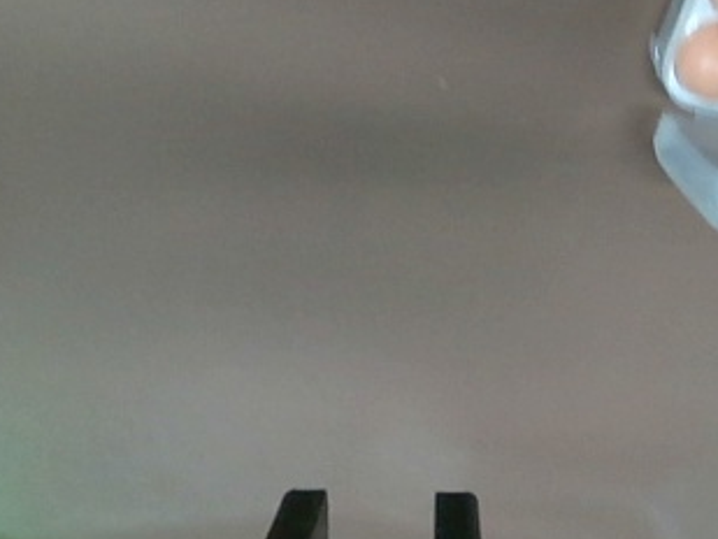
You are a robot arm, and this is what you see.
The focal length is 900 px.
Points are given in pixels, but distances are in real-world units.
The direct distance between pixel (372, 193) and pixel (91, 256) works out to 17.2 cm.
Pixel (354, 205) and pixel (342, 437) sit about 19.0 cm from each other.
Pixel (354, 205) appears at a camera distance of 53.8 cm.
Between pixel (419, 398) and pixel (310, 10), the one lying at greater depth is pixel (419, 398).
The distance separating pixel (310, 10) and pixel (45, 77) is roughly 14.5 cm.
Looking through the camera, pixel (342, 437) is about 64.6 cm away.
